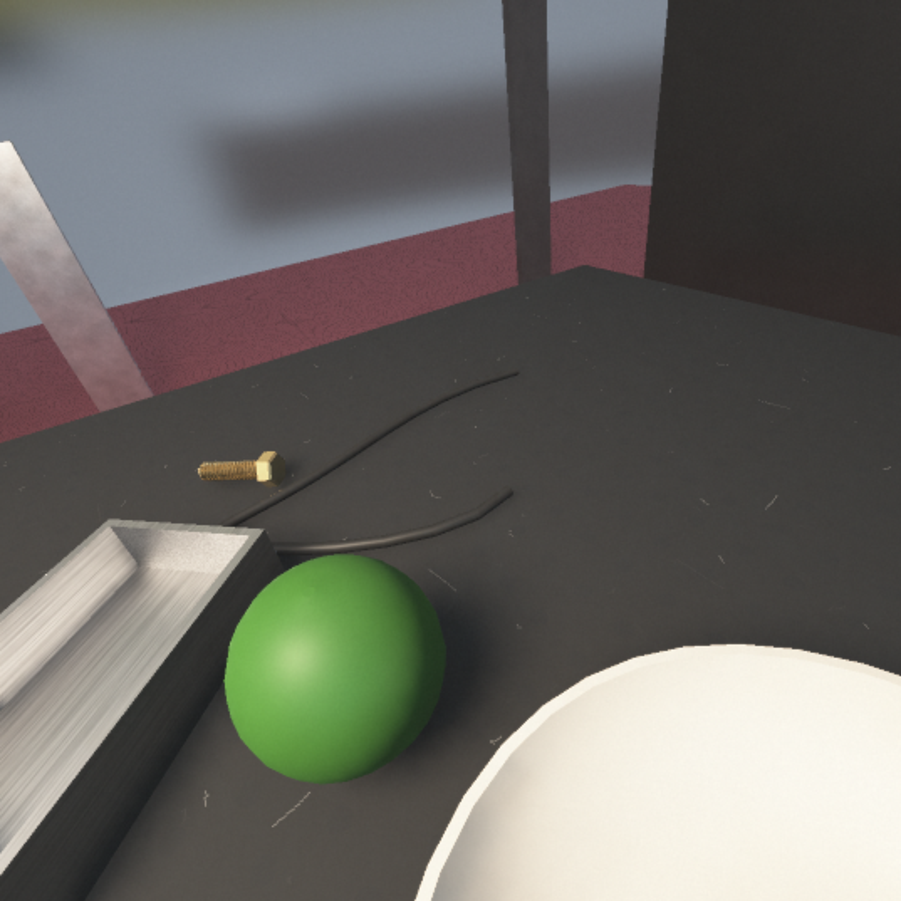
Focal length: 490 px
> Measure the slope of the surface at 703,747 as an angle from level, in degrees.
46
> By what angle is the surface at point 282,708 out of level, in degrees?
50
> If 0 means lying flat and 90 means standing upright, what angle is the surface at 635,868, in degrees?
28
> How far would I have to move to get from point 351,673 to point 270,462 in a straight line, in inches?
7.6
